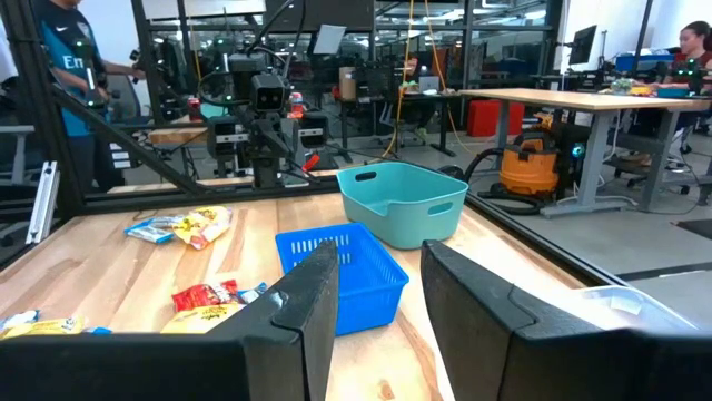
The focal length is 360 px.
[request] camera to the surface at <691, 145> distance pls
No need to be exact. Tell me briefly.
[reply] I'd say 3.5 meters.
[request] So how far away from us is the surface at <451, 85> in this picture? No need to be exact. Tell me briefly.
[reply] Its depth is about 4.7 meters.
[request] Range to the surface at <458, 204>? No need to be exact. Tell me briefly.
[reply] The depth is 0.5 meters.
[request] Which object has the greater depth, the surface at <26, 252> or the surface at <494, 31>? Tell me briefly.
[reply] Probably the surface at <494, 31>.
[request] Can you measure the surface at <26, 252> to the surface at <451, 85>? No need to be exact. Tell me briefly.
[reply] 4.8 meters or so.
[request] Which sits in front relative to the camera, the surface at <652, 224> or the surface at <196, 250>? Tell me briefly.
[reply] the surface at <196, 250>
